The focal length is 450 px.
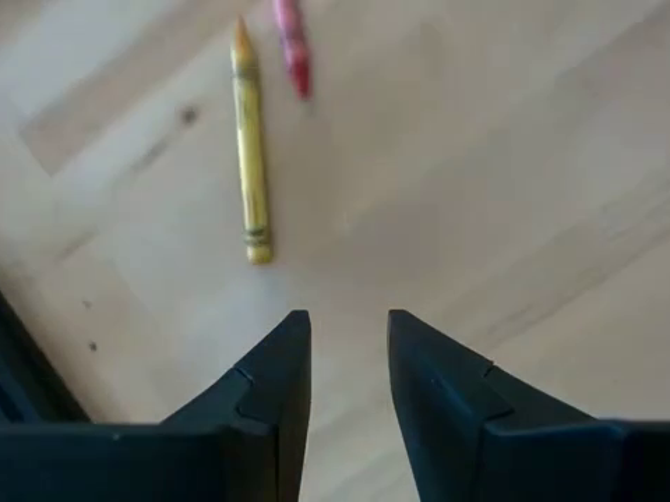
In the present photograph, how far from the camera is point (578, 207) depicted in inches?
6.51

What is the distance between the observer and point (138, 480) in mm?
35

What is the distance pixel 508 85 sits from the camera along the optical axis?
0.164m

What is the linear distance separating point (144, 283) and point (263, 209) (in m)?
0.060

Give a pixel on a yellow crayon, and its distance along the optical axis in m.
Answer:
[250,158], 0.171 m

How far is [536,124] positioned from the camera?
16.4 centimetres

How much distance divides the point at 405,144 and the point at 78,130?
0.432 ft

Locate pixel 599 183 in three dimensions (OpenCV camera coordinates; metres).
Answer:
(0.093, -0.024, 0.164)

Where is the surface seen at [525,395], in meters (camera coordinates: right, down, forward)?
(0.028, 0.021, 0.067)

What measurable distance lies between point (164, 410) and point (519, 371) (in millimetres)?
145

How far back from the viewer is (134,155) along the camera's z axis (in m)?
0.178

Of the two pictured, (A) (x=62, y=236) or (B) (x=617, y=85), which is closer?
(B) (x=617, y=85)

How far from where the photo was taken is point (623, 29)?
0.159 m

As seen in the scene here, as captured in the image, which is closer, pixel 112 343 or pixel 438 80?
pixel 438 80

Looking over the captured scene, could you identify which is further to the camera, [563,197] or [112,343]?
[112,343]

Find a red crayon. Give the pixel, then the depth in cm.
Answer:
(291, 41), 16.7 cm

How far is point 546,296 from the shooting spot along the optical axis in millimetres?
169

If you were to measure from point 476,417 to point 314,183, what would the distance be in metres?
0.124

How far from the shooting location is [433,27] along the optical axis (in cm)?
16.4
